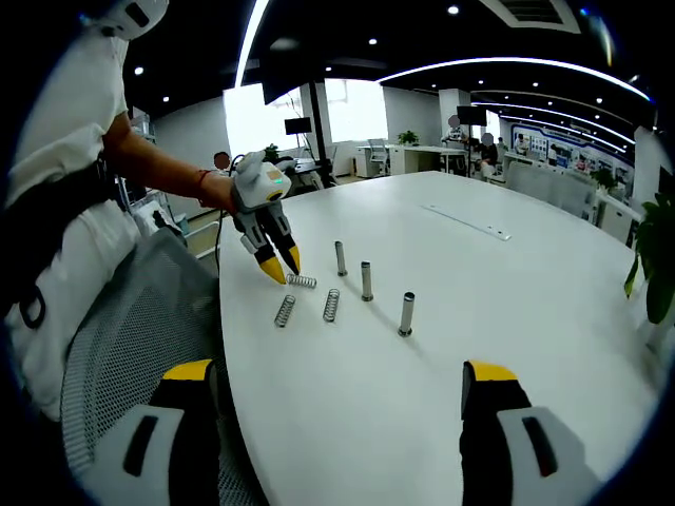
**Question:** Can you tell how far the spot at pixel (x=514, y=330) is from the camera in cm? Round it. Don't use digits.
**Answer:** twenty-one centimetres

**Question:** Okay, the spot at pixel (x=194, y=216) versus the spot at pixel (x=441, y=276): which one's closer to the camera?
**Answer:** the spot at pixel (x=441, y=276)

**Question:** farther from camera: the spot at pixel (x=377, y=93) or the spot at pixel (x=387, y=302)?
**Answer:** the spot at pixel (x=377, y=93)

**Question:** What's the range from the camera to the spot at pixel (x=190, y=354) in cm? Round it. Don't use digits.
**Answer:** twenty-two centimetres

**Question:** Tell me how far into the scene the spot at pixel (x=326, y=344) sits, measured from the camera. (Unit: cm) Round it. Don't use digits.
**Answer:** twenty-five centimetres

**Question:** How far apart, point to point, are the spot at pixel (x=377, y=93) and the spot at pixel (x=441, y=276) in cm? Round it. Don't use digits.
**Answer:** five hundred eighty-six centimetres

